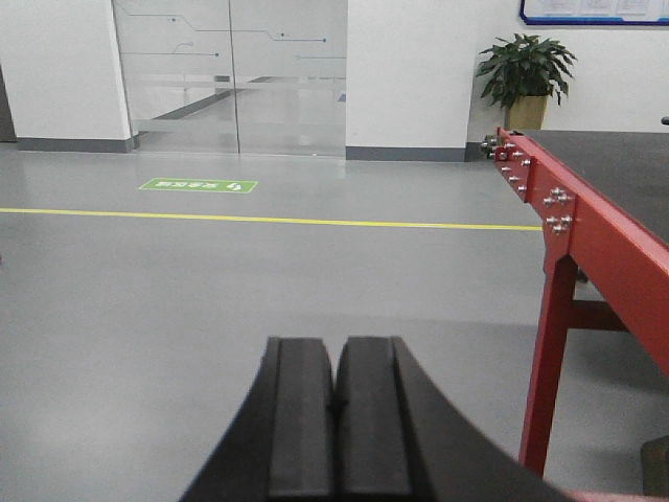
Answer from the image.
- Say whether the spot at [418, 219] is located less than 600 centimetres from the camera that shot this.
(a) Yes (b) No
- a
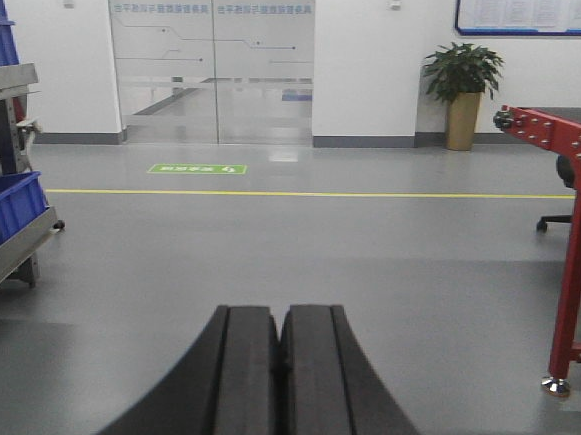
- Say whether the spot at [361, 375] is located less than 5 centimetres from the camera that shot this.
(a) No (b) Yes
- a
